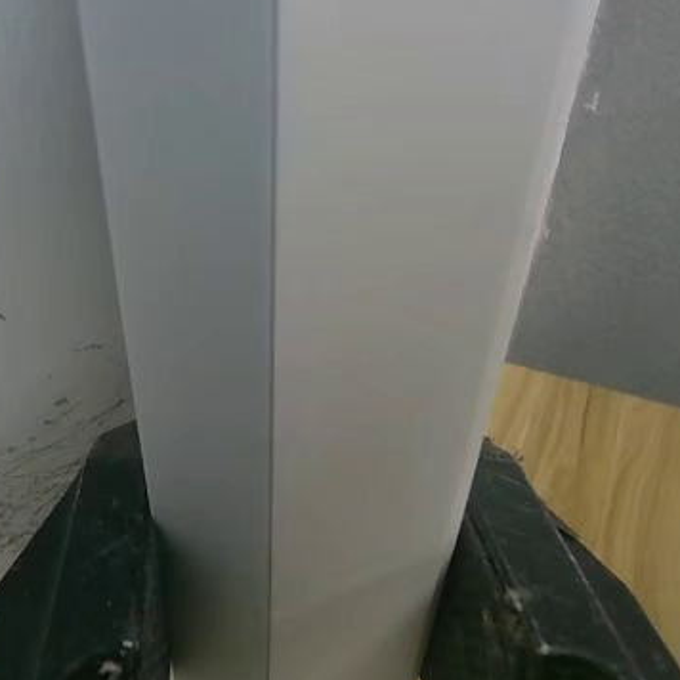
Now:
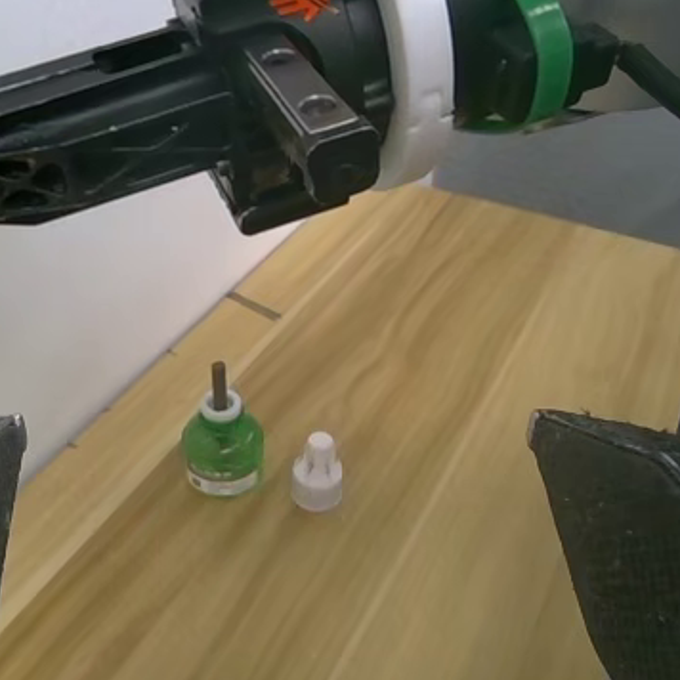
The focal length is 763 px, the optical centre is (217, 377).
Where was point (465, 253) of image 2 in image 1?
[639, 453]
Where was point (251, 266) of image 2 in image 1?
hidden
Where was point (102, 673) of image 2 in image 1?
out of view
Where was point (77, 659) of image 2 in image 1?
out of view
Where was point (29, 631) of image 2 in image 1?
out of view
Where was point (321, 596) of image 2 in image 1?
out of view
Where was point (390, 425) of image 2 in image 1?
out of view
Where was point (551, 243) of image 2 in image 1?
out of view
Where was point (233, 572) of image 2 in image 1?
out of view
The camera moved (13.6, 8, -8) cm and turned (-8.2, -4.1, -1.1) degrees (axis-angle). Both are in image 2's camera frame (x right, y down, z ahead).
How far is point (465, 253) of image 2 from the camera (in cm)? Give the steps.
Match in image 1: (639, 453)
Lens distortion: small
Corrected for the turn = (639, 453) rotated by (8.2, 4.1, 1.1) degrees = (711, 353)
Disparity in x = 711 - 465 = 246 px
Pixels from centre = 711 - 217 = 494 px
Depth = (focal length * move right - pixels from centre * move ahead) / disparity = (763 * 13.6 - 494 * (-8)) / 246 = (10376.8 - (-3952)) / 246 = 14328.8 / 246 = 58.2 cm
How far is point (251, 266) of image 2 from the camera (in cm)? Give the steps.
Match in image 1: hidden, so can't triangulate
Estimated depth ~ 56.7 cm
